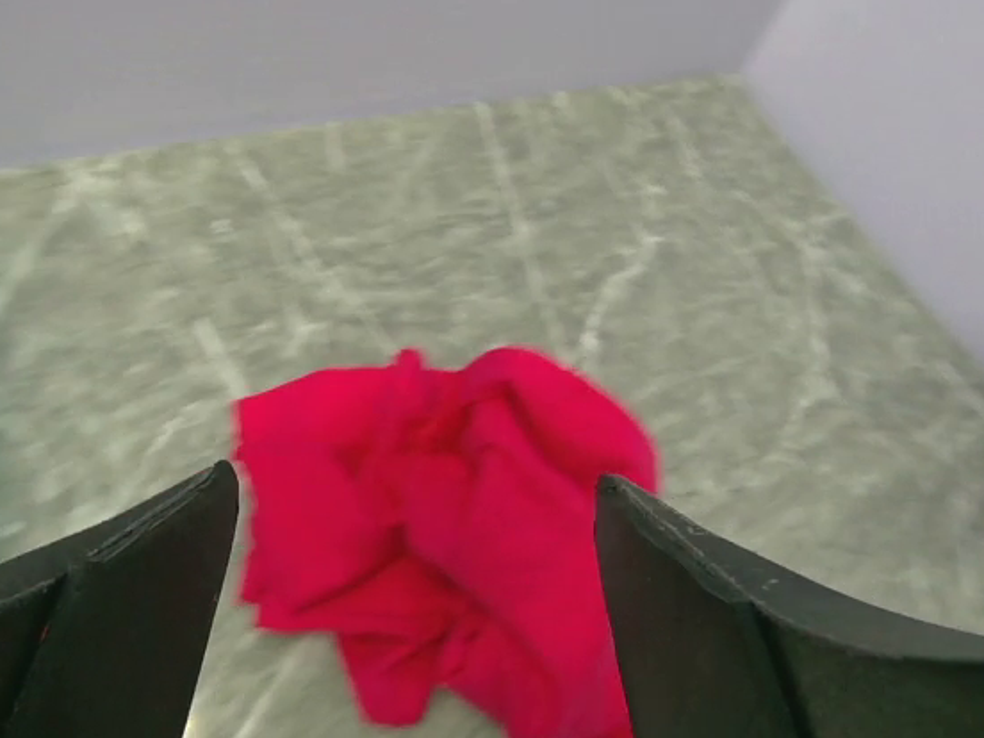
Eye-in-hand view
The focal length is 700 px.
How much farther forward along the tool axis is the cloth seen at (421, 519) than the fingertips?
10.7 cm.
